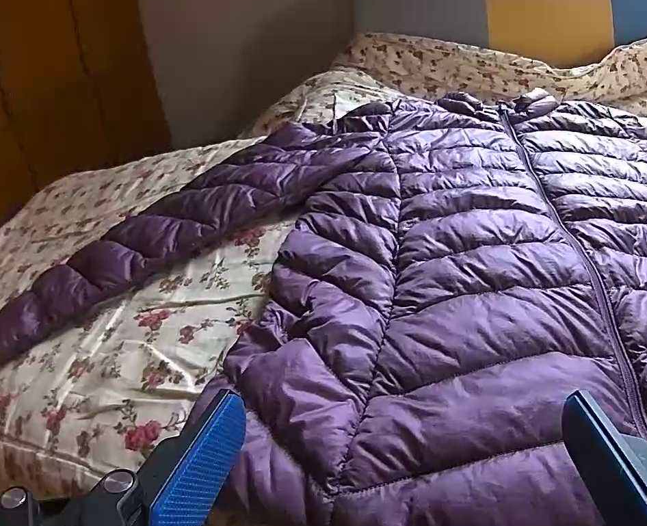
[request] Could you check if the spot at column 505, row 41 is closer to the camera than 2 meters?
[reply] yep
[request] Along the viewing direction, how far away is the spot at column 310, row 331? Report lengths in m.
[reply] 0.253 meters
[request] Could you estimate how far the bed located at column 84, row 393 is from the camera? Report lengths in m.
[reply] 0.291 meters
